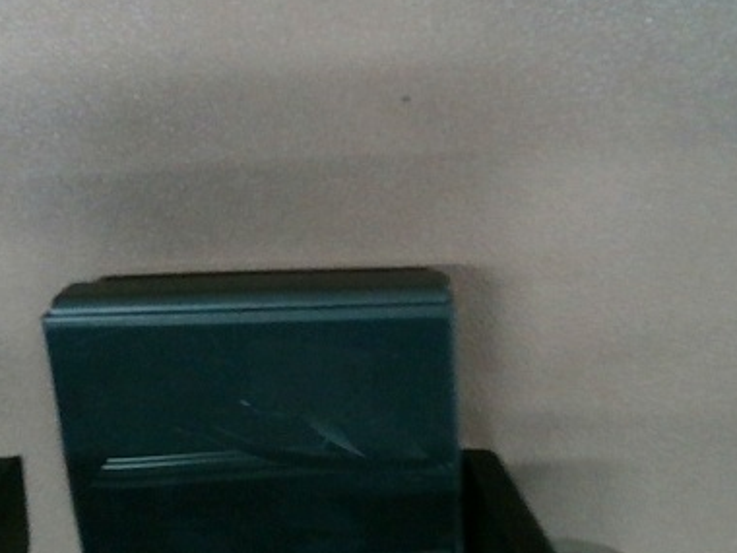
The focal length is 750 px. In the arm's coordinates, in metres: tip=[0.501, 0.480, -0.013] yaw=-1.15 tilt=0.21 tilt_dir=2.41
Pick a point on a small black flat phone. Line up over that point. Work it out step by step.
Small black flat phone: at (258, 447)
Going straight down, the gripper lands at: (242, 470)
Error right in the image ≈ 0.011 m
Error up in the image ≈ 0.025 m
Image right, in the arm's axes = (cos(yaw), sin(yaw)) = (cos(-1.15), sin(-1.15)) = (0.408, -0.913)
Image up, in the arm's axes = (-sin(yaw), cos(yaw)) = (0.913, 0.408)
Move = error right × image right + error up × image up = 0.011 × (0.408, -0.913) + 0.025 × (0.913, 0.408) = (0.027, 0.000) m
Goal = tip + move = (0.501, 0.480) + (0.027, 0.000) = (0.528, 0.480) m
Length of the move = √(0.027² + 0.000²) = 0.027 m
Lined up before the move (within 0.02 m)? 0.027 ≥ 0.02, so no
